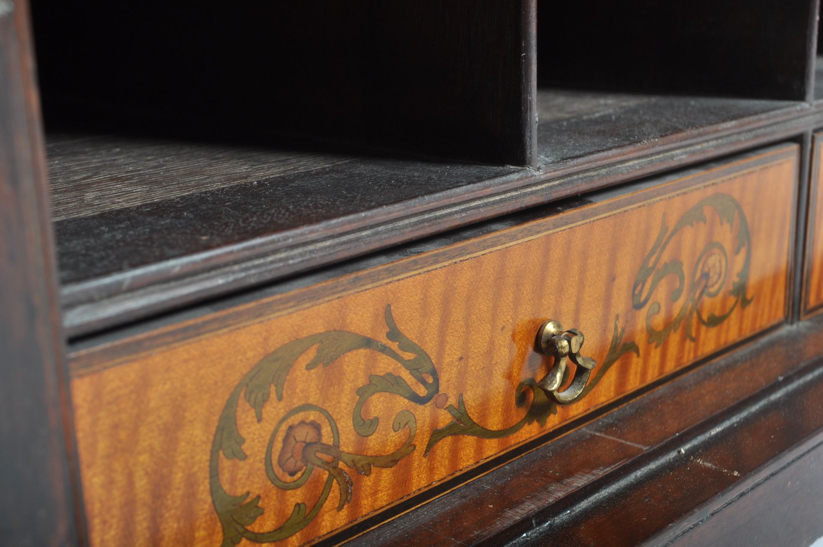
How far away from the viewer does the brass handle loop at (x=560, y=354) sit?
510 mm.
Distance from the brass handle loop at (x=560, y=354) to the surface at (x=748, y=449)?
97 mm.
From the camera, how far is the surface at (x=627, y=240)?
543 mm.
